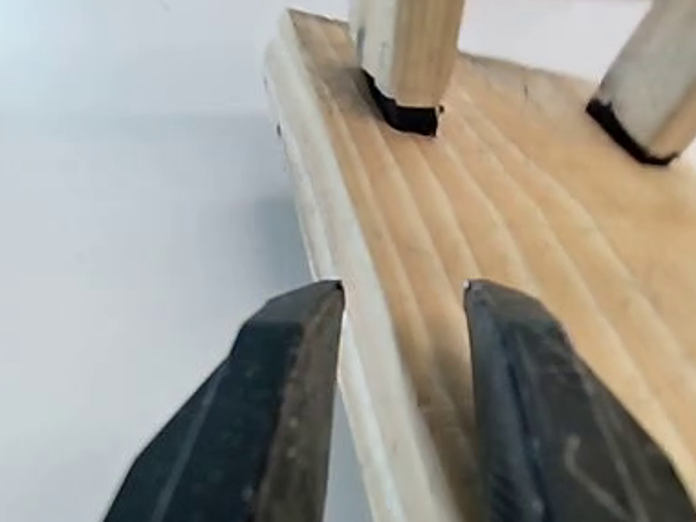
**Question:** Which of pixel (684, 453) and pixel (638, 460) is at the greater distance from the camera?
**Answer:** Pixel (684, 453).

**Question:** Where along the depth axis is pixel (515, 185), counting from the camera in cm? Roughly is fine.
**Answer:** Around 15 cm.

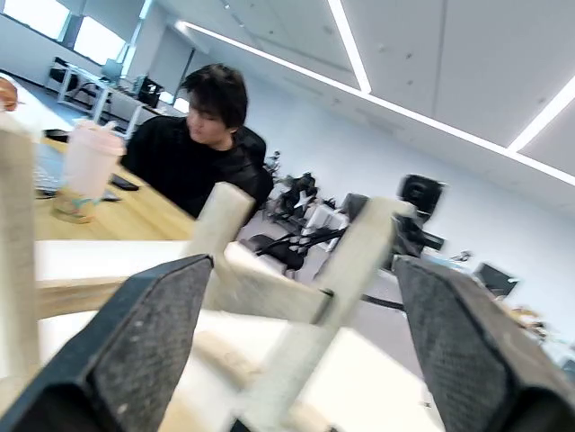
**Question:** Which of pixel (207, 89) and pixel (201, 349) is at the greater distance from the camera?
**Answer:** Pixel (207, 89).

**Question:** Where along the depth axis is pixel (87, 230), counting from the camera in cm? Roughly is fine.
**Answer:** Around 48 cm.

